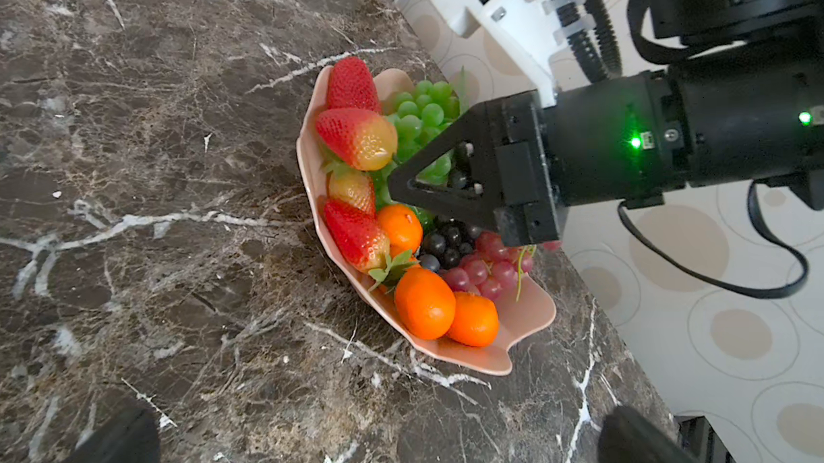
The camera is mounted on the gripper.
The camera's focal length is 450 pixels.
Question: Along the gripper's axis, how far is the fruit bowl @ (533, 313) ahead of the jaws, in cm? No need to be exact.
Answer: approx. 21 cm

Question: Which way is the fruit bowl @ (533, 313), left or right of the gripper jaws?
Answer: right

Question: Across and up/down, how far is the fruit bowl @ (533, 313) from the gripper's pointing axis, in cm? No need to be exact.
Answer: right: 13 cm and down: 16 cm

